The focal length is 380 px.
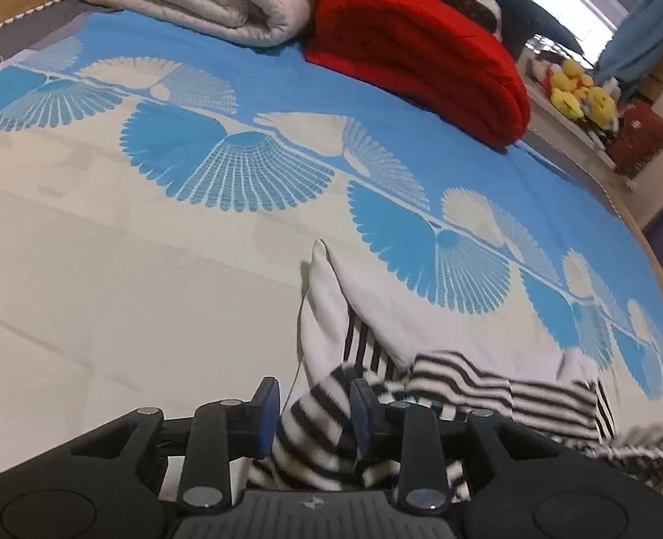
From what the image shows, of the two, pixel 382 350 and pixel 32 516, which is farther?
pixel 382 350

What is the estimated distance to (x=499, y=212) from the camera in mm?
639

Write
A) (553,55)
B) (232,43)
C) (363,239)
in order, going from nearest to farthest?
1. (363,239)
2. (232,43)
3. (553,55)

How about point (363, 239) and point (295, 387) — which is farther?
point (363, 239)

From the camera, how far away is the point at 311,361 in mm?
289

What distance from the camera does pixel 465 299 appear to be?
43.5cm

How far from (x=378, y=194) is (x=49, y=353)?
0.411m

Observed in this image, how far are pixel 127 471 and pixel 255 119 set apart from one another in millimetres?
482

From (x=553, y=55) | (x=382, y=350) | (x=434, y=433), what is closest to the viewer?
(x=434, y=433)

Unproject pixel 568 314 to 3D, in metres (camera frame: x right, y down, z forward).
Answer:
(0.389, 0.066, 0.533)

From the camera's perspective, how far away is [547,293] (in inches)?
21.16

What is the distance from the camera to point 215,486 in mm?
60

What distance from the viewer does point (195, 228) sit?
0.323 m

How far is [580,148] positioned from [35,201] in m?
1.741

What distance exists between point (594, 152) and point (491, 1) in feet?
3.103

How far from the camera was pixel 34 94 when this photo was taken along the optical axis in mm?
346

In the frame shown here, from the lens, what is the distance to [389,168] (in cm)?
54.8

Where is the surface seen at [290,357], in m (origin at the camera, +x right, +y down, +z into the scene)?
(-0.031, 0.067, 0.284)

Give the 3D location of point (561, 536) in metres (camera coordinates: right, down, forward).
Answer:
(0.038, 0.042, 0.041)

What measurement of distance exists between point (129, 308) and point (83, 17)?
2.315ft

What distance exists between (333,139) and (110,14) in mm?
578

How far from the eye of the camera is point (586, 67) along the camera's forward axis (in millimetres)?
1606

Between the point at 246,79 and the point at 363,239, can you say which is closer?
the point at 363,239
